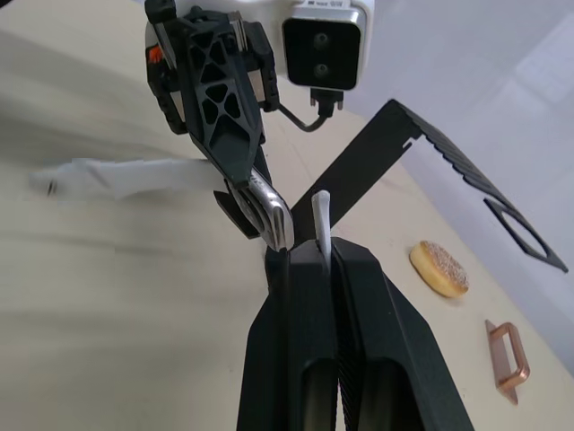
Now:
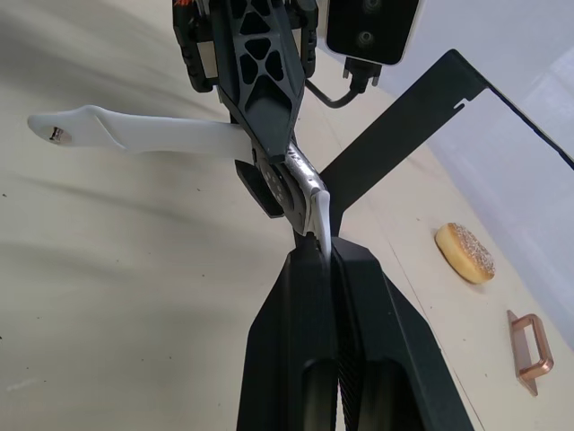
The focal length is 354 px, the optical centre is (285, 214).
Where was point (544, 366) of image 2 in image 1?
[522, 375]
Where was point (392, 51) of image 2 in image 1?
moved
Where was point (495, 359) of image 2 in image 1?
[474, 372]
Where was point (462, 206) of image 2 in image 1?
[436, 220]
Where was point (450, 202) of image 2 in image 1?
[424, 218]
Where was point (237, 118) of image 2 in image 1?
moved
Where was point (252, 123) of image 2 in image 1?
moved
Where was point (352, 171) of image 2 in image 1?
hidden
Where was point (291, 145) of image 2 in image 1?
moved
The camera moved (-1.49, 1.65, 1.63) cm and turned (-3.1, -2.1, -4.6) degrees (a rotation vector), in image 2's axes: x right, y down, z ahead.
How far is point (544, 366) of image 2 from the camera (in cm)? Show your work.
Same point in image 1: (522, 375)
Lens distortion: too large to triangulate
Depth ~ 37.6 cm
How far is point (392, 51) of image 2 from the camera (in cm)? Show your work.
Same point in image 1: it moved, so can't triangulate
Depth ~ 16.5 cm
